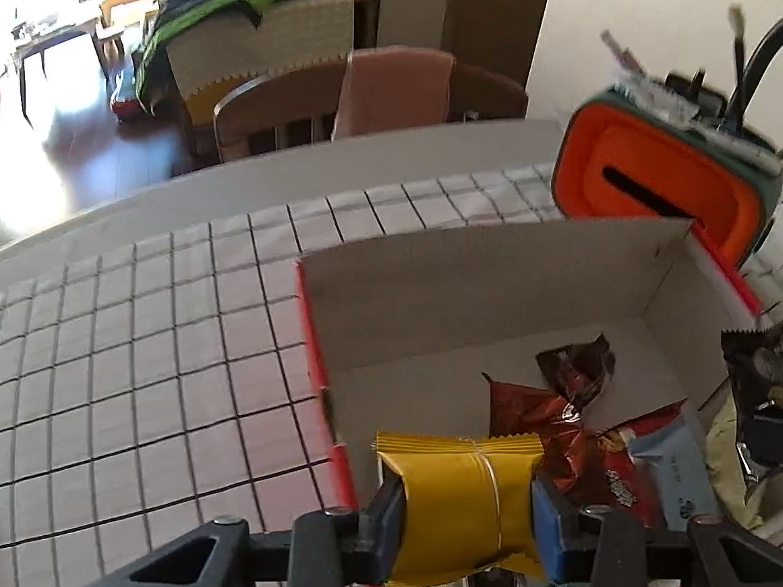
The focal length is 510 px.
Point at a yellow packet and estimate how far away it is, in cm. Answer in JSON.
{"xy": [467, 488], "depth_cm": 13.7}
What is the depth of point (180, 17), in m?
1.15
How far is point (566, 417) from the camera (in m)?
0.27
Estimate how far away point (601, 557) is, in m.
0.08
